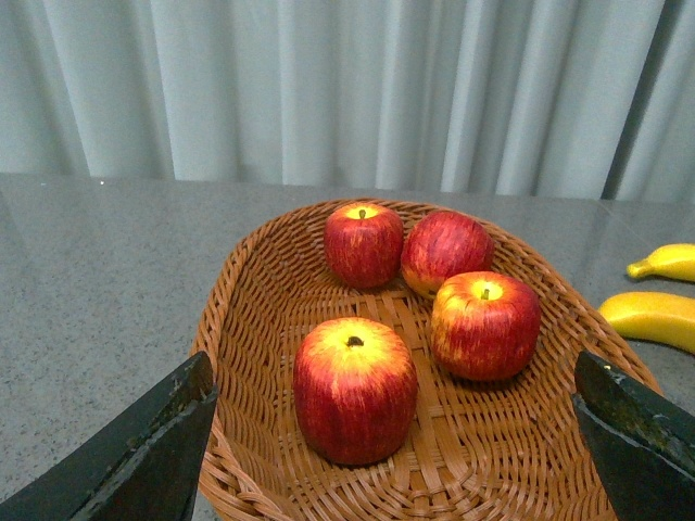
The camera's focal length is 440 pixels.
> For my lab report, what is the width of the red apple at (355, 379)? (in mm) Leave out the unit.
63
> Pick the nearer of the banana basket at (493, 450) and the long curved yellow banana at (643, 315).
banana basket
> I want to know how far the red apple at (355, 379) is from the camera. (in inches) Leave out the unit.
8.3
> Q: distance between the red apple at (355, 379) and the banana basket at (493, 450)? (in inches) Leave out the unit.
3.9
